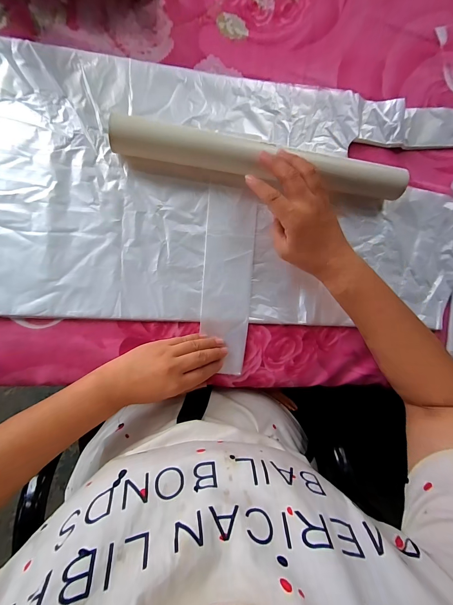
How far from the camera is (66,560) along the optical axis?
0.584ft

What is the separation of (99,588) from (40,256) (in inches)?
12.19

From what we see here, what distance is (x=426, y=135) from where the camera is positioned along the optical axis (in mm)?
378

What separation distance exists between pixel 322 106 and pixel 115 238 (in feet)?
1.033

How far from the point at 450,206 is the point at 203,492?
0.465 metres

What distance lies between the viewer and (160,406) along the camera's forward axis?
371mm

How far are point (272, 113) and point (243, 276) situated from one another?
8.30 inches

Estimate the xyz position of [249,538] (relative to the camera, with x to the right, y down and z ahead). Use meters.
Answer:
(0.017, 0.169, 0.196)

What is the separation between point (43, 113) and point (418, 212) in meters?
0.492

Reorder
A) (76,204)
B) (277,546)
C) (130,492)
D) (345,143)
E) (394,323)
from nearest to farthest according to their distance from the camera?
(277,546) → (130,492) → (394,323) → (76,204) → (345,143)

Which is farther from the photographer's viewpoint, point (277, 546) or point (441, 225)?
point (441, 225)

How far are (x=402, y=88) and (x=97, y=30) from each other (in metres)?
0.396

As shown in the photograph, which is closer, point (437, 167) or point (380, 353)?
point (380, 353)

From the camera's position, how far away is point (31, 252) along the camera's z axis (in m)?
0.319

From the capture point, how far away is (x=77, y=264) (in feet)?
1.074

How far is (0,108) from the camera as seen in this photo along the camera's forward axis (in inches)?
11.95

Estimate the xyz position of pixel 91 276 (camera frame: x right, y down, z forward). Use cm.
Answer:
(-16.4, -3.2, 33.1)

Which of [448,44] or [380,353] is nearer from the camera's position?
[380,353]

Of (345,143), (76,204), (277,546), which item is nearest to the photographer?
(277,546)

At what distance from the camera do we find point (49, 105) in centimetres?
31.1

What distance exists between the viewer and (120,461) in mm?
266

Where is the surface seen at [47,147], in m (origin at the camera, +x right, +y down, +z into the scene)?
(-0.206, -0.178, 0.314)

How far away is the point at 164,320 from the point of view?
0.348 m
